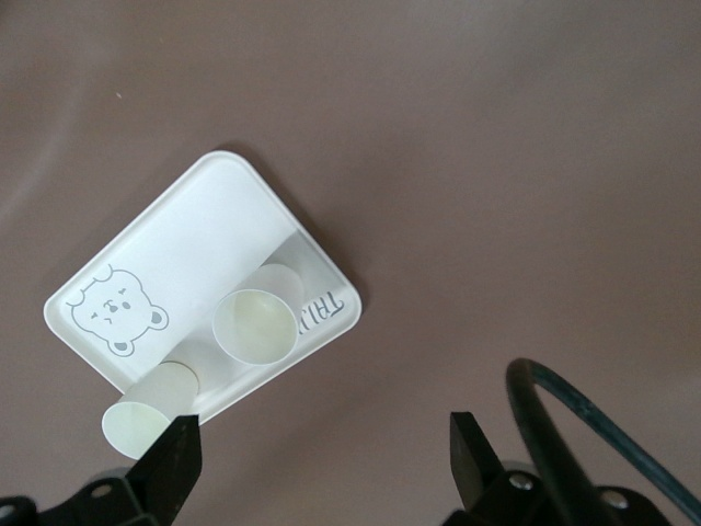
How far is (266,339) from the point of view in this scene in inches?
15.16

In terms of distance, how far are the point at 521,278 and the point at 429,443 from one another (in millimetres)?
231

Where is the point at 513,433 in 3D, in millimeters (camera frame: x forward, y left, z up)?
(491, -187, -197)

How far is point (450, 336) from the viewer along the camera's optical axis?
1.469ft

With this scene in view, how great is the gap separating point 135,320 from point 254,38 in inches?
12.50

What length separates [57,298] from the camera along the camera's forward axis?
1.501 ft

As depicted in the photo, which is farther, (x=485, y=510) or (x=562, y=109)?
(x=562, y=109)

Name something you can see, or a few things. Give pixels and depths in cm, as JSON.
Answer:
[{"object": "tray", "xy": [208, 236], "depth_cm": 41.9}]

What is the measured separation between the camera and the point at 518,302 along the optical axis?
0.43 meters

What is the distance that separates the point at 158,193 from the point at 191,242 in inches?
2.21

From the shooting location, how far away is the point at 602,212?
0.39 metres

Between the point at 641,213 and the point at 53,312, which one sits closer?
the point at 641,213

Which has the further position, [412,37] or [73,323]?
[73,323]

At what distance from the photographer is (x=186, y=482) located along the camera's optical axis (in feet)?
0.45

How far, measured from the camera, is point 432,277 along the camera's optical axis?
42.4 centimetres

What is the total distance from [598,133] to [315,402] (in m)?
0.40

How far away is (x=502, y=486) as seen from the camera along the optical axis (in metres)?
0.10

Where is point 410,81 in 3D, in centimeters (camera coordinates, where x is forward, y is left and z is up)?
(35.6, -4.8, 15.4)
